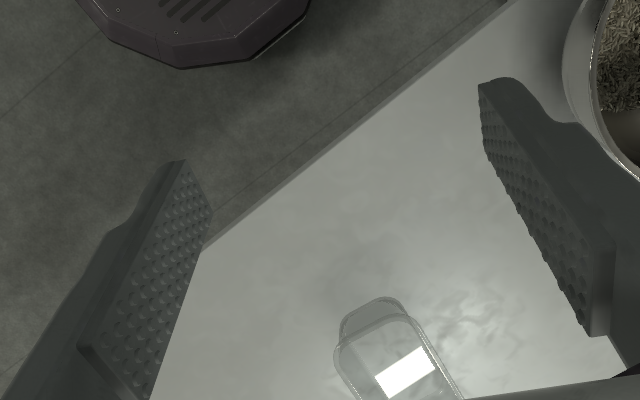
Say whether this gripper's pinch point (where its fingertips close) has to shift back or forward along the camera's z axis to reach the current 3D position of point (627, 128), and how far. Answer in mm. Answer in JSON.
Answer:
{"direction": "forward", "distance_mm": 278}

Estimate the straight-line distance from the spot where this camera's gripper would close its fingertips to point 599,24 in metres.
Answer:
0.256

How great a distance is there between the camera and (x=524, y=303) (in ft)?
1.654

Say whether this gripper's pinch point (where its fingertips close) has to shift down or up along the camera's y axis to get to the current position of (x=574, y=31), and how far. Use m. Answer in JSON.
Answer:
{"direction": "up", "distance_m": 0.110}

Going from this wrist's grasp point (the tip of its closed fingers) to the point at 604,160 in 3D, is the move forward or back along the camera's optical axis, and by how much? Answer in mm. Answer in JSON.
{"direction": "back", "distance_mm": 58}

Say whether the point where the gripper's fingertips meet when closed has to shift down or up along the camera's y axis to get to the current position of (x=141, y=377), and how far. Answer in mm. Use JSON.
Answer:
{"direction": "down", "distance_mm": 52}

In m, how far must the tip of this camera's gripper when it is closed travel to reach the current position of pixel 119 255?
0.069

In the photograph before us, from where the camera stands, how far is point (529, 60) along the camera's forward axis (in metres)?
0.431

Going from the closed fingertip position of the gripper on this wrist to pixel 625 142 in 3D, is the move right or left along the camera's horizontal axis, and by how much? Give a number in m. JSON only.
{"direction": "right", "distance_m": 0.262}

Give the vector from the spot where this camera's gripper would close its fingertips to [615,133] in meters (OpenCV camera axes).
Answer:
(0.257, -0.043, 0.272)

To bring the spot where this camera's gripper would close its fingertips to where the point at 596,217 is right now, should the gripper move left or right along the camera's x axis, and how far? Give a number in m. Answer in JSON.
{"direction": "right", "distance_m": 0.041}

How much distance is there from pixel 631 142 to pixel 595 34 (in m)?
0.151

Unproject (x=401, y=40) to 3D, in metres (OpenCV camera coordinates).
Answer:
(0.196, -0.384, 1.138)

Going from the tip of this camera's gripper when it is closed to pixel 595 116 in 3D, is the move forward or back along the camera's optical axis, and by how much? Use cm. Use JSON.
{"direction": "forward", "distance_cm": 17.6}

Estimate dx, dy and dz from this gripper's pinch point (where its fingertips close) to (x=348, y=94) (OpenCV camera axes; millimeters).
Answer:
(66, -246, 1024)

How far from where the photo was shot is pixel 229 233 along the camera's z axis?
467 millimetres

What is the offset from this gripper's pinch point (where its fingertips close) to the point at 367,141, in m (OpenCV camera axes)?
(0.041, -0.040, 0.301)

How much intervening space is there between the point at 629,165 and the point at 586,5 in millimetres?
121

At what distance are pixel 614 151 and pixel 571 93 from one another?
0.059m

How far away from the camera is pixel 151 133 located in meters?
1.177
